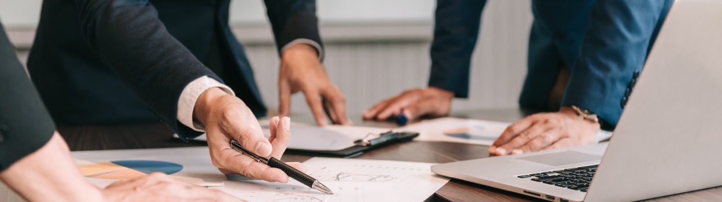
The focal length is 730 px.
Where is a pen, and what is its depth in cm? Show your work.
Position in the image: (284, 168)
Opposite edges: (230, 143), (332, 193)
Apparent size = √((332 - 230)² + (193 - 143)²) = 114 px
True size ≈ 13.6 cm
Depth = focal length · true size / apparent size = 730 · 13.6 / 114 = 87.1 cm
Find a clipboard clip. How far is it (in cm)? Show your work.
Position in the image: (378, 139)
Opposite edges: (354, 142), (400, 133)
Apparent size = √((400 - 354)² + (142 - 133)²) = 47 px
True size ≈ 7.7 cm
Depth = focal length · true size / apparent size = 730 · 7.7 / 47 = 119.6 cm
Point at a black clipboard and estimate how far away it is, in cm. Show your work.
Position in the image: (360, 146)
Opposite edges: (286, 151), (417, 135)
Apparent size = √((417 - 286)² + (151 - 135)²) = 132 px
True size ≈ 21.1 cm
Depth = focal length · true size / apparent size = 730 · 21.1 / 132 = 116.7 cm
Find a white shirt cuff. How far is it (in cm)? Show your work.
Position in the image: (194, 96)
Opposite edges: (180, 122), (211, 78)
Apparent size = √((211 - 180)² + (122 - 78)²) = 54 px
True size ≈ 7.7 cm
Depth = focal length · true size / apparent size = 730 · 7.7 / 54 = 104.1 cm
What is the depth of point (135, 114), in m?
1.555
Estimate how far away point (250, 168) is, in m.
0.901
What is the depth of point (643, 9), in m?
1.258
